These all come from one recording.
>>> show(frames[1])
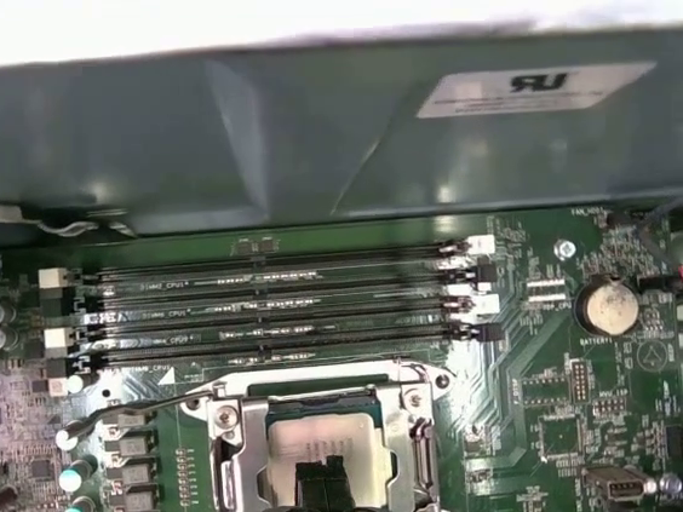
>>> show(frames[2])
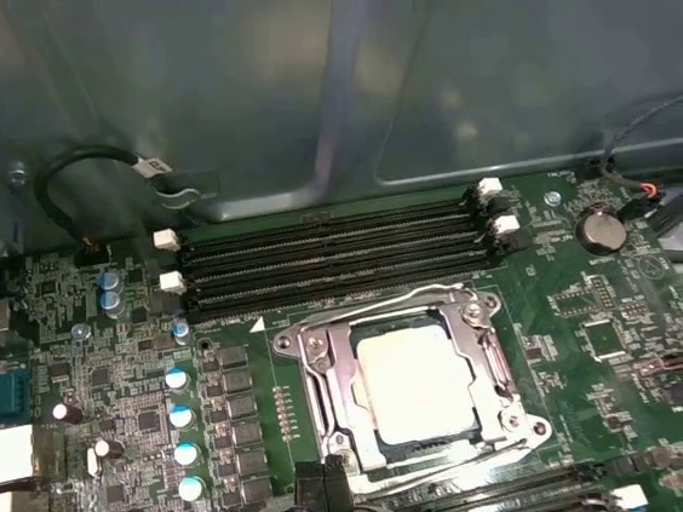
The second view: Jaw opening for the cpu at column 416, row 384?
4.7 centimeters.
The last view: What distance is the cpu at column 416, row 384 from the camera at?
19.0 centimeters.
